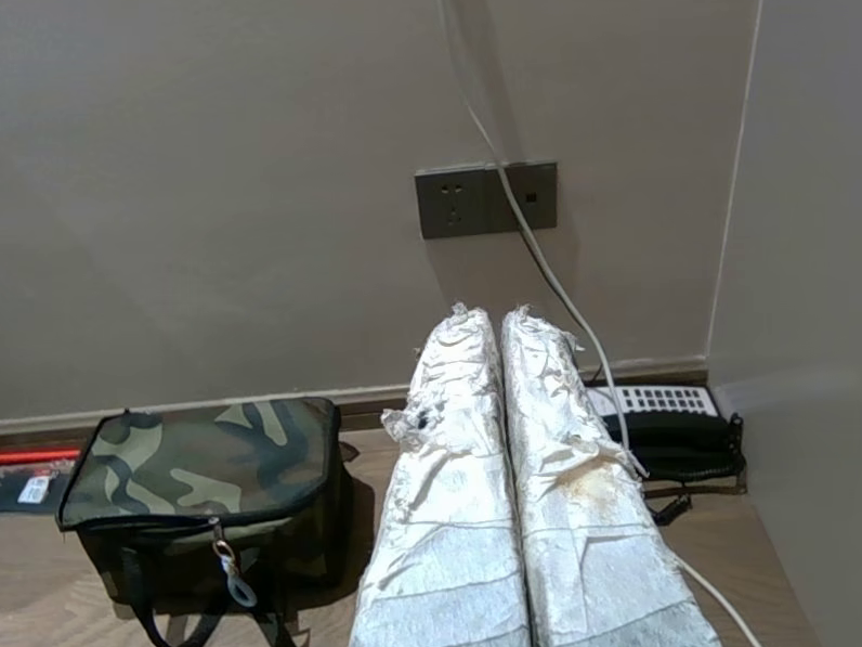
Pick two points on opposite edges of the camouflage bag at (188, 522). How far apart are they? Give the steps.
Actual size ≈ 33.2 cm
Endpoints: (57, 513), (347, 533)
Apparent size = √((347 − 57)² + (533 − 513)²) = 291 px
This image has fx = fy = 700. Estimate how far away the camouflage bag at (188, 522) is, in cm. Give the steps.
Distance = focal length × actual size ÷ apparent size = 700 × 33.2 ÷ 291 = 79.9 cm
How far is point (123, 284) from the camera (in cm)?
95.5
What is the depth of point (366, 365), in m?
1.050
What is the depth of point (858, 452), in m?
0.650
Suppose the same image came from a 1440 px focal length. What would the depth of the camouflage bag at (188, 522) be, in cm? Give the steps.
Distance = focal length × actual size ÷ apparent size = 1440 × 33.2 ÷ 291 = 164.3 cm
